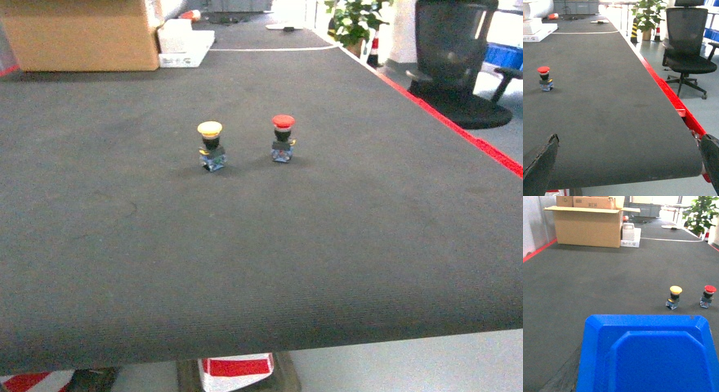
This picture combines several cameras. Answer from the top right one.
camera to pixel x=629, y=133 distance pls 0.43 m
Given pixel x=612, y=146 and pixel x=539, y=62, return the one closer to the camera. pixel x=612, y=146
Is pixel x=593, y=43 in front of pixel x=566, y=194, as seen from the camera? no
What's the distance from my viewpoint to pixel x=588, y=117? 0.48 m
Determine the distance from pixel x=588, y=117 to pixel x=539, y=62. 0.54 m
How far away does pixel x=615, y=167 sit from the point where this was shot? 0.37 m
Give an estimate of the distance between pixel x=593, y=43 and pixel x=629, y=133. 0.91 m
